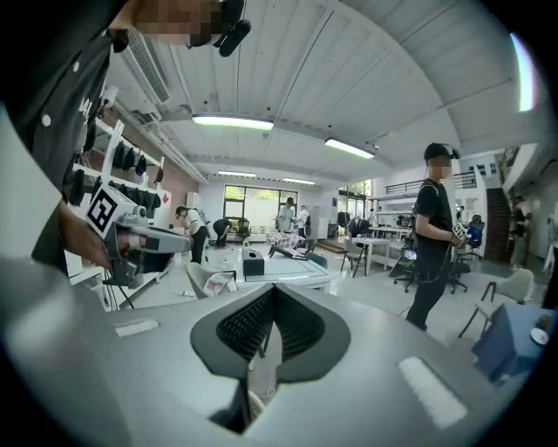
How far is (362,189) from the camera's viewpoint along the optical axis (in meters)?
4.582

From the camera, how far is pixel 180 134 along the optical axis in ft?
7.193

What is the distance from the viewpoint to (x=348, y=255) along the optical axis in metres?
2.662

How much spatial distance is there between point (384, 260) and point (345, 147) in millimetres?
2854

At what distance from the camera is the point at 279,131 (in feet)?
6.716

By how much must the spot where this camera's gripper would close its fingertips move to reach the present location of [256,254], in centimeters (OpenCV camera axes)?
(-12.9, 16.8, 71.8)

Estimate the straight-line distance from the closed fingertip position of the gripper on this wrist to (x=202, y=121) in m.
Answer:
2.276

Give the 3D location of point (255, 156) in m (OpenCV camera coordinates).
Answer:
(-0.628, -1.808, 3.520)

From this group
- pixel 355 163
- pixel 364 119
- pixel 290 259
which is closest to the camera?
pixel 290 259

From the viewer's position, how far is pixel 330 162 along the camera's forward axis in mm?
3522

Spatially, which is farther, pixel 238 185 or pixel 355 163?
pixel 238 185

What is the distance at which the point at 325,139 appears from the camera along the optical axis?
2211 mm

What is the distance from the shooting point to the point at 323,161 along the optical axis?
3.460 m

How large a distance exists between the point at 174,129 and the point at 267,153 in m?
2.276

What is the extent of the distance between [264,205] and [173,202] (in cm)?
293.6

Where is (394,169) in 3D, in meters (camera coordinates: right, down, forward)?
(3.237, -1.395, 2.814)

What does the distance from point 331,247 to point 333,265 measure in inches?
67.61

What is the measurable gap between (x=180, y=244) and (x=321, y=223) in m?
5.053

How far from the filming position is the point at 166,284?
162.7 centimetres

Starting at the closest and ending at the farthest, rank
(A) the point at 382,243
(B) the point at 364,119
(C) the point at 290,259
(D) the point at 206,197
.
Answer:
1. (C) the point at 290,259
2. (B) the point at 364,119
3. (A) the point at 382,243
4. (D) the point at 206,197

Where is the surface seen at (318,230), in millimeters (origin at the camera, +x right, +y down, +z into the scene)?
(1564, 416, 4909)

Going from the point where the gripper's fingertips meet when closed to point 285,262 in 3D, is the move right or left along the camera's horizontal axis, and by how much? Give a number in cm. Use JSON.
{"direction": "right", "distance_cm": 6.6}

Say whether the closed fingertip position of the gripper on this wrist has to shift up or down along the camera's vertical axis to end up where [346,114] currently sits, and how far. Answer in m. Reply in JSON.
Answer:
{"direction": "up", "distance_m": 1.769}

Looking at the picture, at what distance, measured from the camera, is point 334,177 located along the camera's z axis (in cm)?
430.1

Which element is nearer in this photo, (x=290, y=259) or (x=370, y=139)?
(x=290, y=259)

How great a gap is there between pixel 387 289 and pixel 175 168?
568.3 centimetres

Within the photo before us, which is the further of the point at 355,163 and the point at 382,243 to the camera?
the point at 355,163
